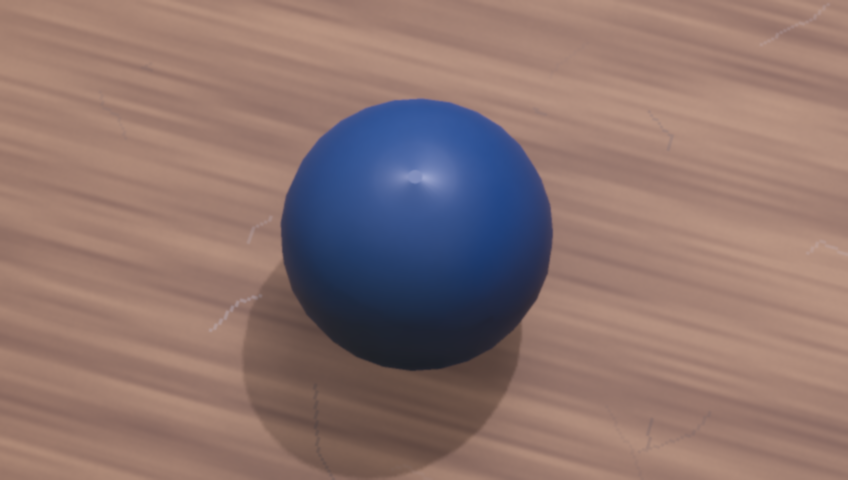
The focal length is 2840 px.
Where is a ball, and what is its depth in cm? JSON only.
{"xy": [416, 234], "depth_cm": 56.4}
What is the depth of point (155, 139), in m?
0.63
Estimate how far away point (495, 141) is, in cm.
57.9
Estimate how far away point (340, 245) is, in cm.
56.9
